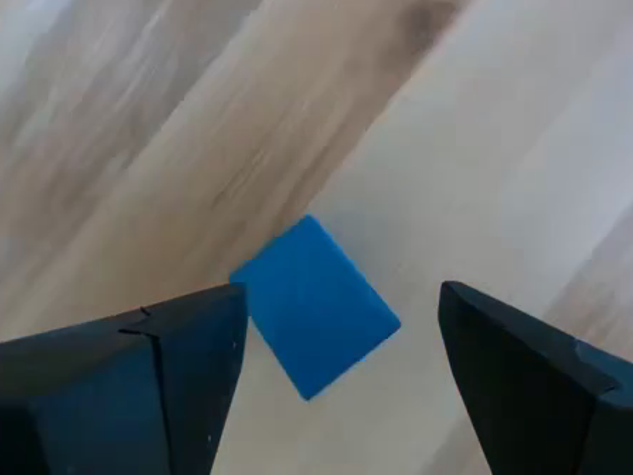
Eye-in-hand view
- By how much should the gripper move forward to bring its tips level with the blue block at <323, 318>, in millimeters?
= 5
